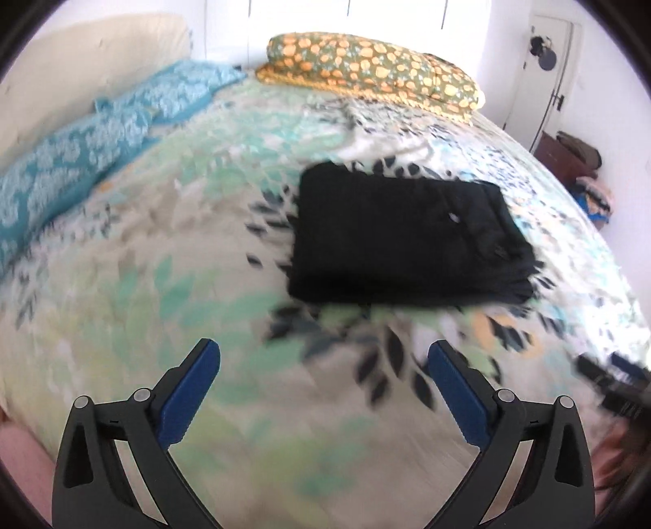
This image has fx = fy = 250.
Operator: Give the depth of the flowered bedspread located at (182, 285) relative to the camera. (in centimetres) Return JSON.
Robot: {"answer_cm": 23.8}
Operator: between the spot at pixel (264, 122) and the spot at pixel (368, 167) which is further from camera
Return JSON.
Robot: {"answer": "spot at pixel (264, 122)"}
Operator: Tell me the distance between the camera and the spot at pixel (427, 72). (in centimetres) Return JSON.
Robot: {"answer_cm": 68.3}
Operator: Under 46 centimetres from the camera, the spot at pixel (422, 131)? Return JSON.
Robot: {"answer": false}
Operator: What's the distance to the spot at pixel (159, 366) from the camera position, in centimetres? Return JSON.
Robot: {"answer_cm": 17.8}
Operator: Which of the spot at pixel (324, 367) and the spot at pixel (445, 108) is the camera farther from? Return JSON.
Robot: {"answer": "spot at pixel (445, 108)"}
